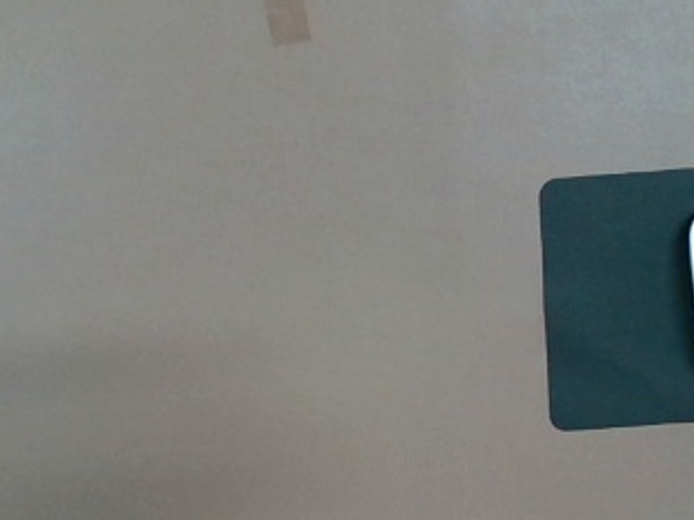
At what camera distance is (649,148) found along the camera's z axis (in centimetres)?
54.2

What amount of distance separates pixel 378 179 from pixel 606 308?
0.542ft

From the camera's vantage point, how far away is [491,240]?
550mm

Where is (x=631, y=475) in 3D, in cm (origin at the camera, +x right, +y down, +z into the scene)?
(18.6, 14.1, 56.1)

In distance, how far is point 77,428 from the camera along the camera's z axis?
0.570 m

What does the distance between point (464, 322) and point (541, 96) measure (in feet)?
0.480

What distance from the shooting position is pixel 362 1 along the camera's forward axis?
21.23 inches

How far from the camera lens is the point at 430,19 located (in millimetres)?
539

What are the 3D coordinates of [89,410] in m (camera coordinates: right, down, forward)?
(-0.169, 0.099, 0.568)

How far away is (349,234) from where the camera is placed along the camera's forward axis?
55.2 cm

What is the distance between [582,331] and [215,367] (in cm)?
23.5

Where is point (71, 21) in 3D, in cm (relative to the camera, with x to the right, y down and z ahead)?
(-16.8, -14.4, 54.5)

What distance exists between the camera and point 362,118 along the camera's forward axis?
54.6cm

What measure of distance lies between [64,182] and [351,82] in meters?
0.190

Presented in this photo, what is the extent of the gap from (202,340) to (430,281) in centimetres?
15.1

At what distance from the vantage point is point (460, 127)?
544 mm

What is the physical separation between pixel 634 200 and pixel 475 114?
4.40 inches

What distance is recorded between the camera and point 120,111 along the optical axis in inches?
21.64
